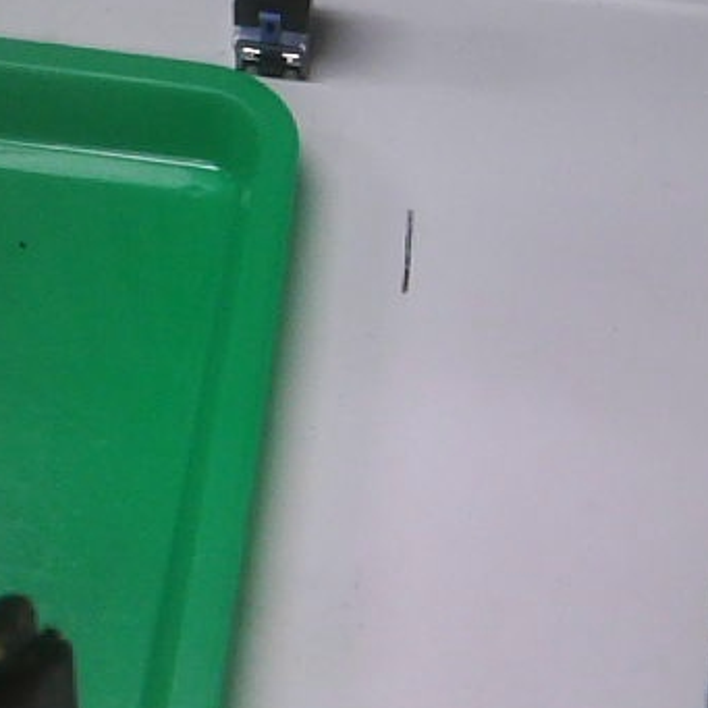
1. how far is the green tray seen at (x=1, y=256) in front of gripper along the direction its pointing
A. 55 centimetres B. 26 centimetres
B.
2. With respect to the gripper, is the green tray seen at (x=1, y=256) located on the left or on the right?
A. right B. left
B.
